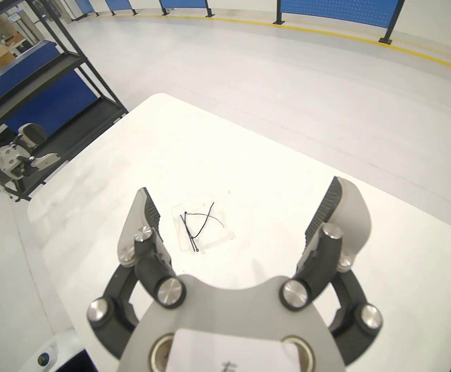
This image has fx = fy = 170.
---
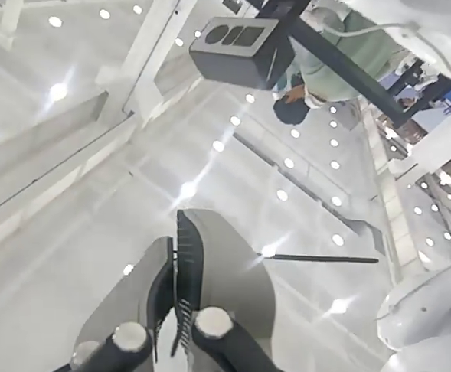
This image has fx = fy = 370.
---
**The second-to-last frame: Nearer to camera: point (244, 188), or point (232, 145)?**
Point (244, 188) is closer.

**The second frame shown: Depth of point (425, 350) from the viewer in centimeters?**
36.5 cm.

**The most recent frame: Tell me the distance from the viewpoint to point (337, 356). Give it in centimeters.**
514.2 cm, roughly.

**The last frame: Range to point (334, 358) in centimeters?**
About 510.2 cm.

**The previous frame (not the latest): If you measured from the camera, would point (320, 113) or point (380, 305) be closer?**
Point (380, 305) is closer to the camera.

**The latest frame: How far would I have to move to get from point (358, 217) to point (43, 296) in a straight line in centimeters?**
approx 556.5 cm

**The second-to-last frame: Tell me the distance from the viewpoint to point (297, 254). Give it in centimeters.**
It's roughly 31.2 cm from the lens.

